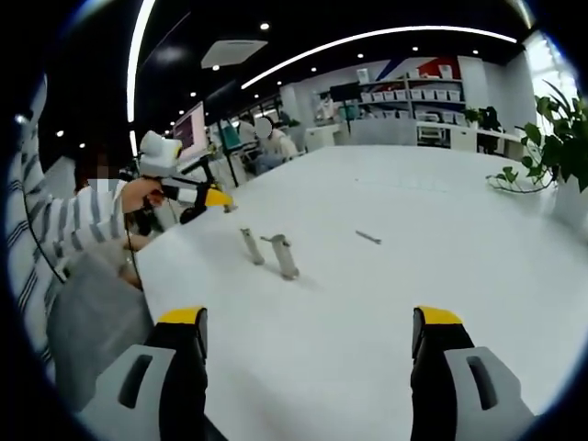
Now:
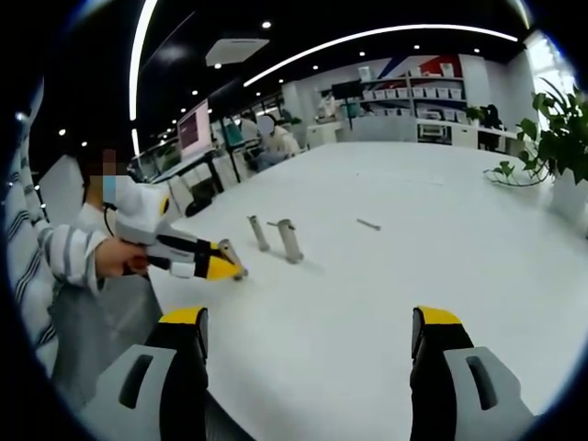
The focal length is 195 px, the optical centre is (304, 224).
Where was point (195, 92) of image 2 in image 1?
[193, 93]
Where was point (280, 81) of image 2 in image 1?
[278, 83]
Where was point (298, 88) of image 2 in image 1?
[296, 90]
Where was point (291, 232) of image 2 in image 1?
[286, 249]
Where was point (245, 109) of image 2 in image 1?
[243, 111]
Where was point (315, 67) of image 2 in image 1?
[313, 69]
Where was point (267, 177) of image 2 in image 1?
[264, 184]
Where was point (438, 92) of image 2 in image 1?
[437, 94]
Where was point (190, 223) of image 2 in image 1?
[184, 232]
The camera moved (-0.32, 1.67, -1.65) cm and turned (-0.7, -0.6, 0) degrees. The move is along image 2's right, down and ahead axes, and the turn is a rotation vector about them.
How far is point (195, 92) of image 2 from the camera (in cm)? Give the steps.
Match in image 1: (193, 93)
Lens distortion: too large to triangulate
Depth ≈ 353.4 cm
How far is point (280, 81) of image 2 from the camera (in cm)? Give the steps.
Match in image 1: (278, 83)
Lens distortion: too large to triangulate
Depth ≈ 483.7 cm
